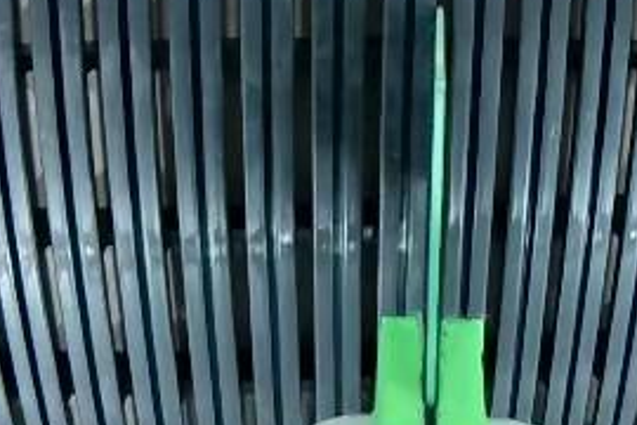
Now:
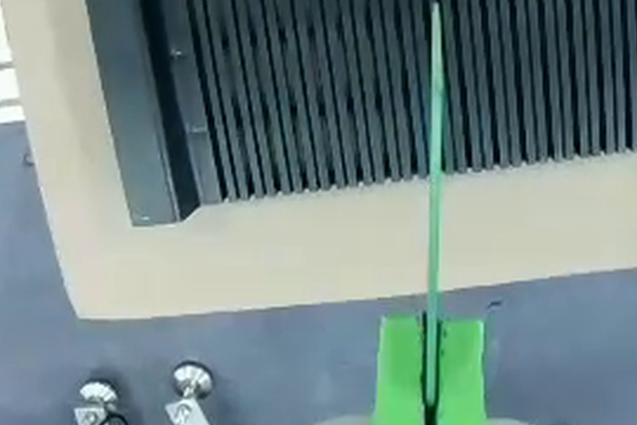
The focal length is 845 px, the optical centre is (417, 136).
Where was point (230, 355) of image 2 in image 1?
hidden
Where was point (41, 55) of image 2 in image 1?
out of view
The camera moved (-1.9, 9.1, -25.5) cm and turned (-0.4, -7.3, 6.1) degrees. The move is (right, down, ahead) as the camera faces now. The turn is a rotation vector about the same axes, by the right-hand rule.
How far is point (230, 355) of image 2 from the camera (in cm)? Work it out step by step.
Same point in image 1: hidden, so can't triangulate
Estimated depth ≈ 155.0 cm
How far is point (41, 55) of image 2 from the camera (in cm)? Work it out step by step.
Same point in image 1: out of view, so can't triangulate
Estimated depth ≈ 46.7 cm
